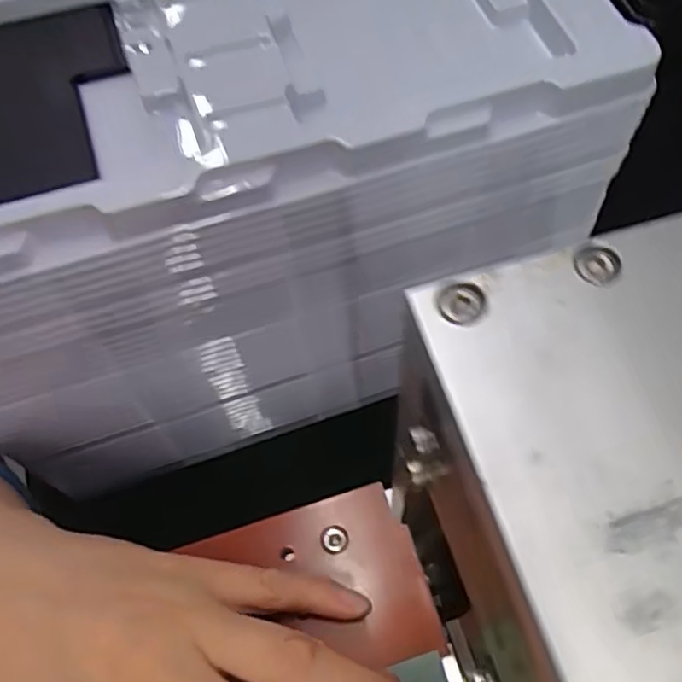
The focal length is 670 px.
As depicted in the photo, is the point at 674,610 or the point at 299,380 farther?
the point at 299,380

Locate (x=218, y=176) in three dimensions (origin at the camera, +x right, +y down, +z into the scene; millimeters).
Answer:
(-36, -50, 208)

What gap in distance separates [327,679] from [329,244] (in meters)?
0.141

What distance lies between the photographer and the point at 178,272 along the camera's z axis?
232mm

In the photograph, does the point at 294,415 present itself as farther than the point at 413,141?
Yes

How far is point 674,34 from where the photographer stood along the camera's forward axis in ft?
0.875

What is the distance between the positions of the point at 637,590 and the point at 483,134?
159 millimetres

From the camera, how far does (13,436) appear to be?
11.44 inches

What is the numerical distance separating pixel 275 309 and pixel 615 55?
0.152 meters

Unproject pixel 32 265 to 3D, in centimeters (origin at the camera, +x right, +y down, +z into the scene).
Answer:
(-9.0, -2.2, 20.7)

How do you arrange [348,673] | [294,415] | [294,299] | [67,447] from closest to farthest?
[348,673] → [294,299] → [67,447] → [294,415]

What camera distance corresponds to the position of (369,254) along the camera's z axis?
0.845 feet

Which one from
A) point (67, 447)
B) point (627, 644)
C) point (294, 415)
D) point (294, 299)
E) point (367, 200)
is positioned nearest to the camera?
point (627, 644)

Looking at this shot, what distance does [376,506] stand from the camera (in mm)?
247

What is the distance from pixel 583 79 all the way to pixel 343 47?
0.339 feet

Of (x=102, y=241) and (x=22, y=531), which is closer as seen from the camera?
(x=102, y=241)

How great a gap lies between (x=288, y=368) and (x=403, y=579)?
0.117m

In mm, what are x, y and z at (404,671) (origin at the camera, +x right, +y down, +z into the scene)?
(21, 106, 212)

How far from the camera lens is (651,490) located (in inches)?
4.35

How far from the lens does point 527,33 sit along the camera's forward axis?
246mm

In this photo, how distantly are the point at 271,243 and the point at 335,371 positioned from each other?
115 mm

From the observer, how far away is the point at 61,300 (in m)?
0.223

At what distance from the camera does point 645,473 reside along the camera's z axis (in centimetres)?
11.2
